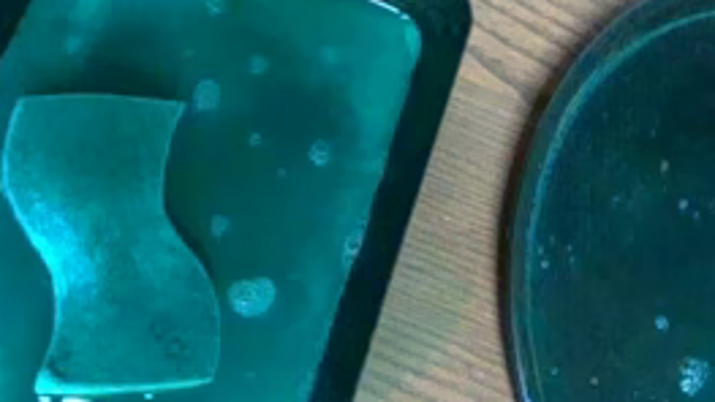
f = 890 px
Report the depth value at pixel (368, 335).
It's about 13.9 in away.
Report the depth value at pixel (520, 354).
It's about 15.2 in away.
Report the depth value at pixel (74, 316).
It's about 12.8 in away.
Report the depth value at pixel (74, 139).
It's about 13.1 in away.
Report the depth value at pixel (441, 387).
It's about 15.4 in away.
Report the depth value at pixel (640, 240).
It's about 17.1 in away.
